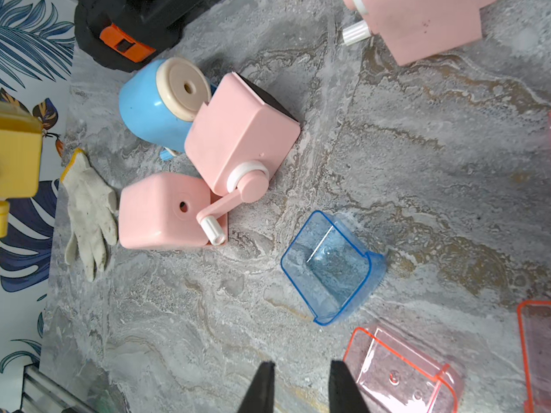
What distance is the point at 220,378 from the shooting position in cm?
27.4

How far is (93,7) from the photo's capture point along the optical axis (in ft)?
1.202

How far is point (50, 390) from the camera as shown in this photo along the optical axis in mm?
505

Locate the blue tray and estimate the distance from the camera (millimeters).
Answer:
[331,268], 216 millimeters

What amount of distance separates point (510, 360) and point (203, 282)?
0.255 m

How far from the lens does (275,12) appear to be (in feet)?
0.942

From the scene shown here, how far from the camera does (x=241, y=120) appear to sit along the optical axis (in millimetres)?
216

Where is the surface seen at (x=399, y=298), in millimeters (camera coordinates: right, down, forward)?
(81, 56, 182)

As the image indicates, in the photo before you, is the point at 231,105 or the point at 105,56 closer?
the point at 231,105

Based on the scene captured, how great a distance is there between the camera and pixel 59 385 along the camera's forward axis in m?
0.492

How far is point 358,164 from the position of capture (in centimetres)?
21.2

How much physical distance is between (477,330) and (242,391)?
19.4cm

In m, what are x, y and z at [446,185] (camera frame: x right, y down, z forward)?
(0.107, -0.012, 0.172)

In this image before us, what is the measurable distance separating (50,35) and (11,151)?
0.578 m

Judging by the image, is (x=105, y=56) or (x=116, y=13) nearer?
(x=116, y=13)

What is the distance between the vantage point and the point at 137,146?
1.401 ft

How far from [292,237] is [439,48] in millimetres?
159

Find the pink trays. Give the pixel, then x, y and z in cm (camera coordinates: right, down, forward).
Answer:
[405, 391], at (8.1, 10.7, 17.2)

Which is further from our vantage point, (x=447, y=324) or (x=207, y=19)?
(x=207, y=19)
